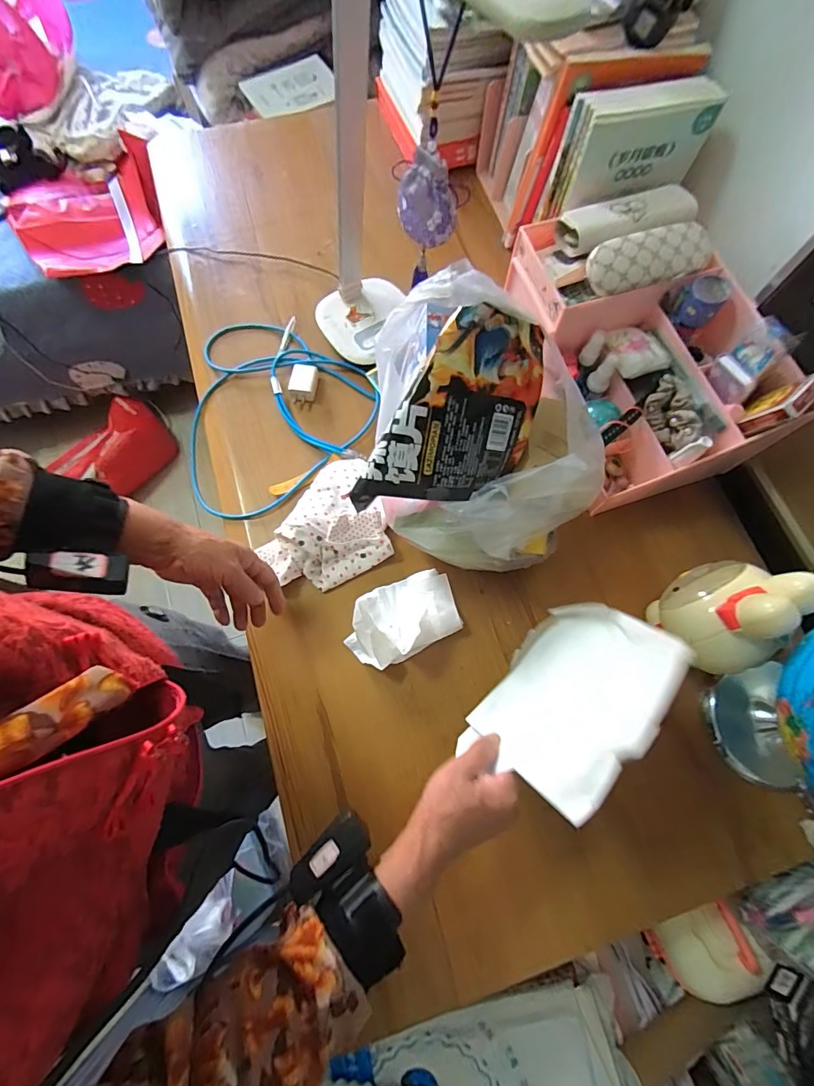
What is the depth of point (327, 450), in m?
0.663
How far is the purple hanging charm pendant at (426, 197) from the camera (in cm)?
43.7
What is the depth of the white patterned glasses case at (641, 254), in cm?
54.6
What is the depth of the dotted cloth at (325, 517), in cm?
60.0
